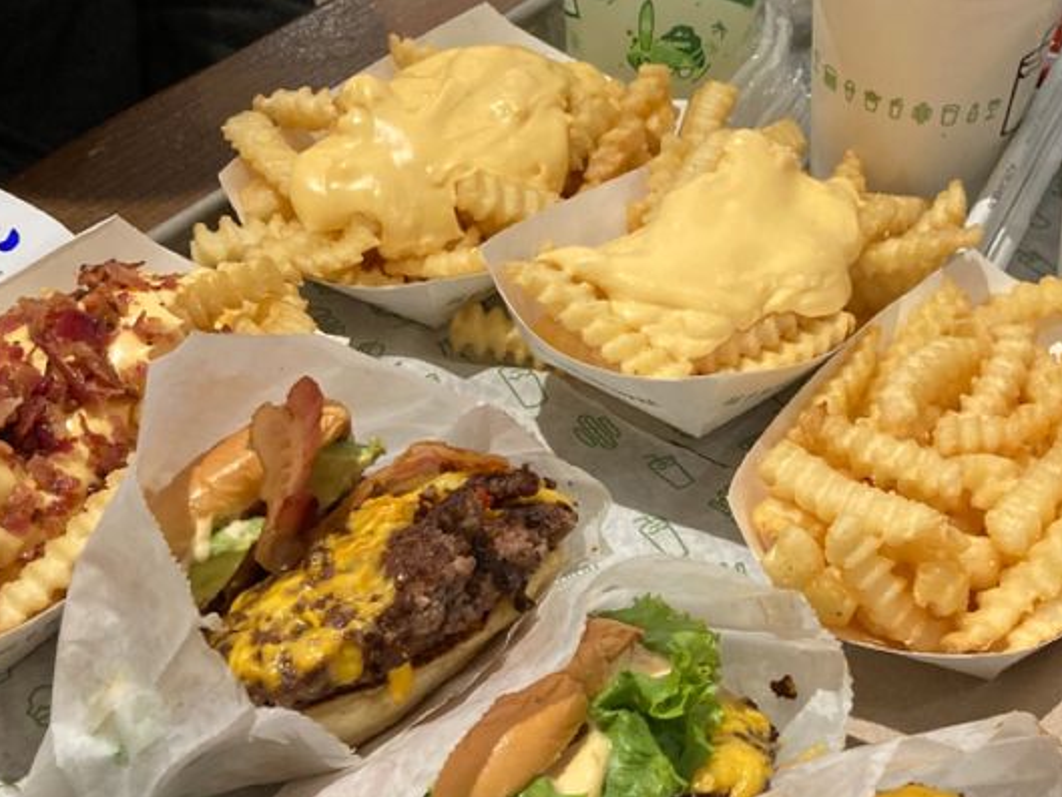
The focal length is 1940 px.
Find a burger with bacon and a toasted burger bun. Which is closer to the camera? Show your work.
Burger with bacon: pixel (356, 561), depth ≈ 47.9 cm
Toasted burger bun: pixel (488, 789), depth ≈ 43.1 cm
Depths: 43.1 < 47.9
Closer: toasted burger bun
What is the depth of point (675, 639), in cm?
46.0
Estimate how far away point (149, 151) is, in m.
0.66
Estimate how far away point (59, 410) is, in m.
0.52
